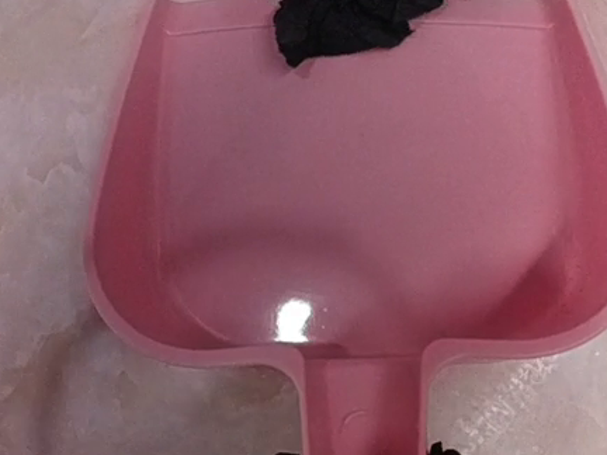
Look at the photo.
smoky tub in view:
no
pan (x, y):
373,200
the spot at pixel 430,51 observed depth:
5.9 inches
